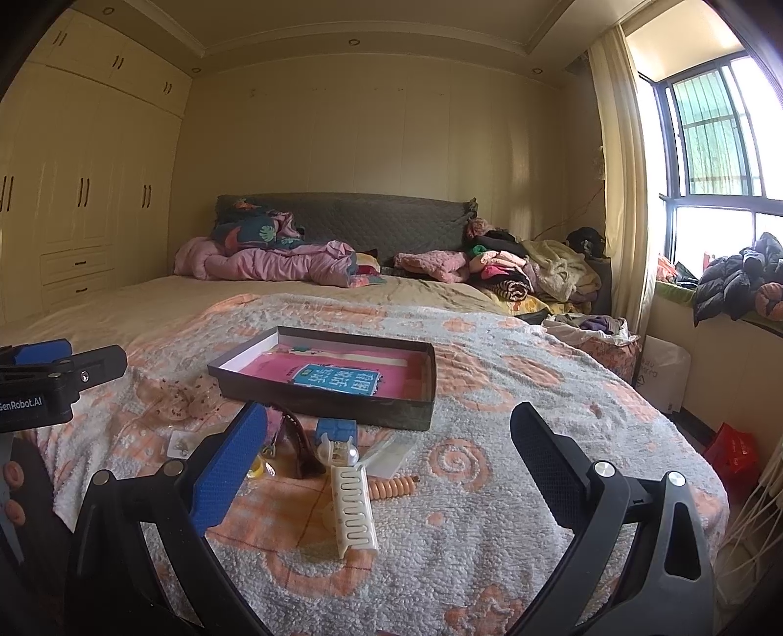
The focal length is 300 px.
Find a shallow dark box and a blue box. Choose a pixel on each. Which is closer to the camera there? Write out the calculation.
Shallow dark box: pixel (322, 399), depth ~ 33.2 cm
Blue box: pixel (335, 431), depth ~ 28.6 cm
Depths: 28.6 < 33.2
Answer: blue box
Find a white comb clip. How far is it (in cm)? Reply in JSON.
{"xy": [350, 509], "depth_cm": 18.0}
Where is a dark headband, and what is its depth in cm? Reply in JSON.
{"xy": [298, 445], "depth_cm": 26.9}
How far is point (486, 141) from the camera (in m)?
2.19
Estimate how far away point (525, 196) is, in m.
2.30
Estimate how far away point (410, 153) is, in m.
2.24
